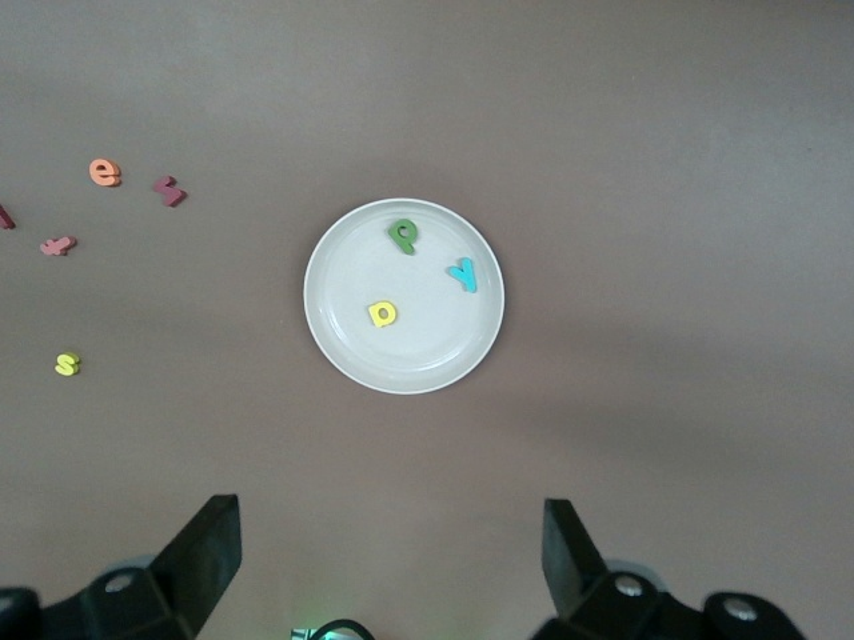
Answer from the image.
Relative to the claw's center line in the wrist camera, how far up or down is the plate near (x=404, y=319), in cm? No need to be exact. Return JSON. Count up as positive.
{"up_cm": 2}

how far till the fingertips are even with the plate near (x=404, y=319)
I need it in cm. No need to be exact. Return JSON.
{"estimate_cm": 38}

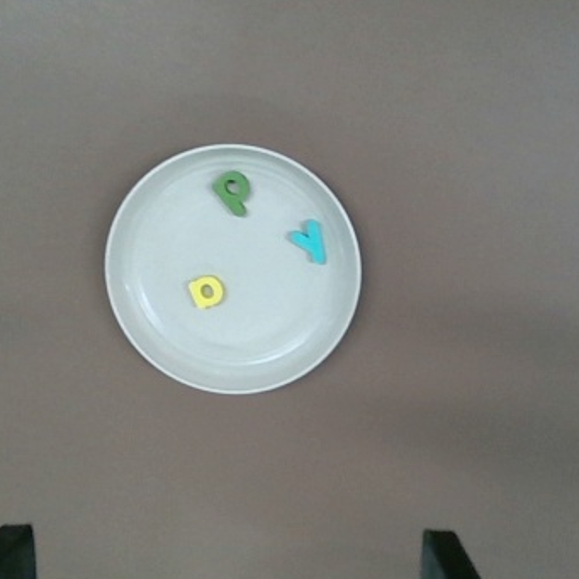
Relative to the claw's center line in the wrist camera, how far up or down is the plate near (x=233, y=252), in cm? No need to be exact. Return JSON. Count up as positive.
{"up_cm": 6}

how far till the fingertips are even with the plate near (x=233, y=252)
I need it in cm. No need to be exact. Return JSON.
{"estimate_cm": 37}

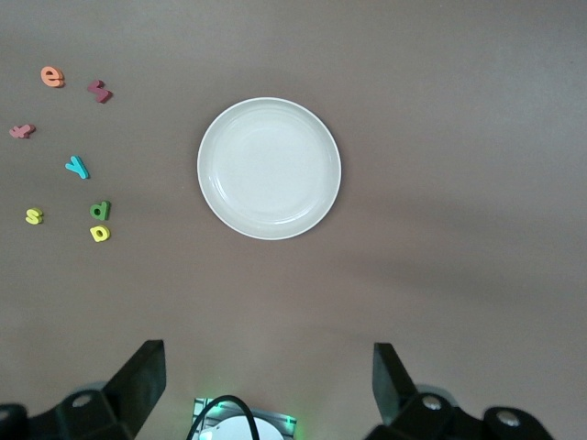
Relative to the claw's center line in the wrist camera, how far up or down is the plate near (x=268, y=156), in cm? No need to be exact. Return JSON. Positive means up.
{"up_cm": 11}

how far till the fingertips are even with the plate near (x=268, y=156)
I need it in cm. No need to be exact. Return JSON.
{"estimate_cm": 35}

